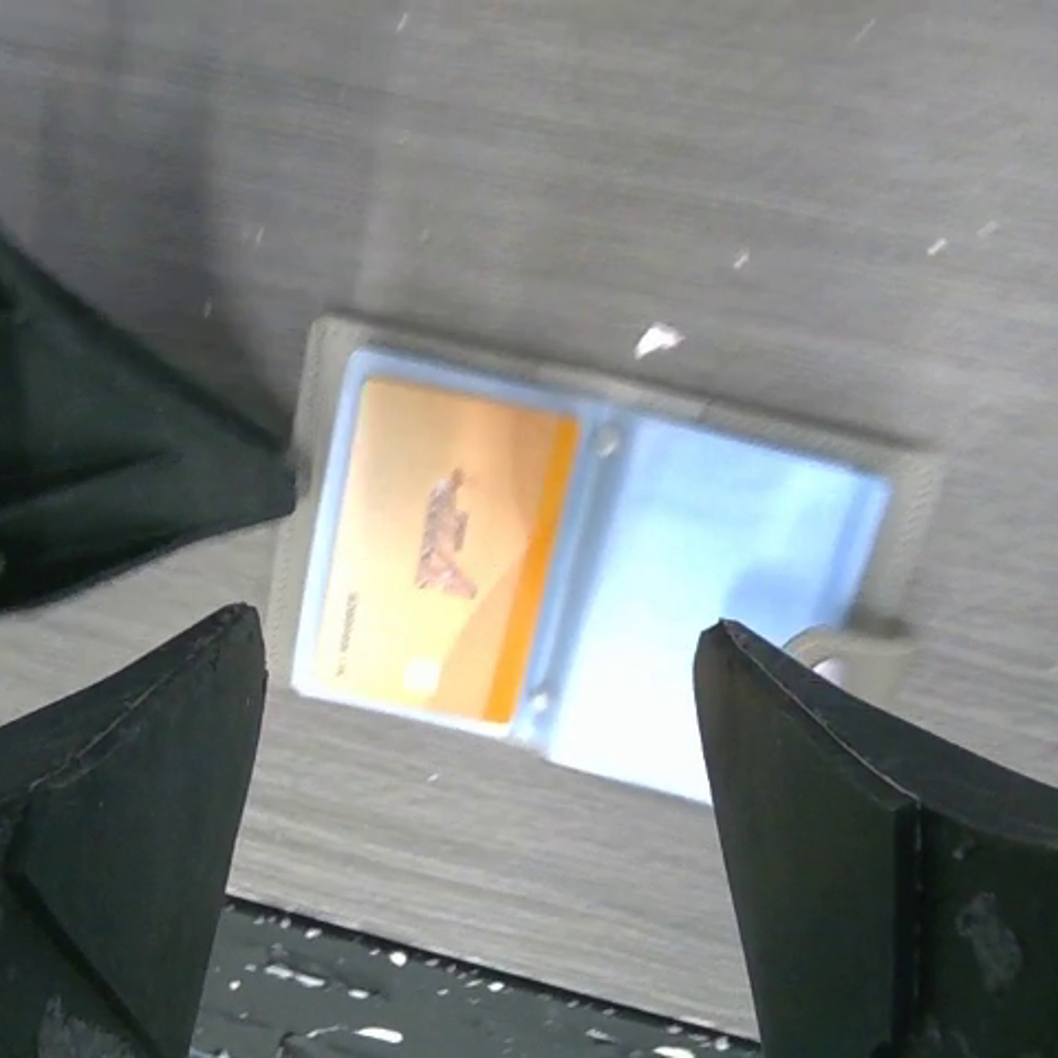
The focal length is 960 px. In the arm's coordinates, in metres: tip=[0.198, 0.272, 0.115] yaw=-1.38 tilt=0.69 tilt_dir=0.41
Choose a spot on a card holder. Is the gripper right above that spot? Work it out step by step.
Card holder: pixel (552, 512)
Going straight down, the gripper lands at: (549, 521)
Offset right in the image ≈ 0.000 m
Offset up in the image ≈ 0.002 m
Image right, in the arm's axes = (cos(yaw), sin(yaw)) = (cos(-1.38), sin(-1.38)) = (0.190, -0.982)
Image up, in the arm's axes = (-sin(yaw), cos(yaw)) = (0.982, 0.190)
Move = offset right × image right + offset up × image up = 0.000 × (0.190, -0.982) + 0.002 × (0.982, 0.190) = (0.002, 0.000) m
New position = tip + move = (0.198, 0.272) + (0.002, 0.000) = (0.200, 0.272) m
Distance to move = √(0.002² + 0.000²) = 0.002 m
Lined up (within 0.02 m)? 0.002 < 0.02, so yes
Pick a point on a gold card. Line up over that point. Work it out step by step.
Gold card: pixel (461, 461)
Going straight down, the gripper lands at: (549, 521)
Offset right in the image ≈ -0.023 m
Offset up in the image ≈ 0.015 m
Image right, in the arm's axes = (cos(yaw), sin(yaw)) = (cos(-1.38), sin(-1.38)) = (0.190, -0.982)
Image up, in the arm's axes = (-sin(yaw), cos(yaw)) = (0.982, 0.190)
Move = offset right × image right + offset up × image up = -0.023 × (0.190, -0.982) + 0.015 × (0.982, 0.190) = (0.010, 0.025) m
New position = tip + move = (0.198, 0.272) + (0.010, 0.025) = (0.208, 0.297) m
Distance to move = √(0.010² + 0.025²) = 0.027 m
Lined up already (within 0.02 m)? 0.027 ≥ 0.02, so no
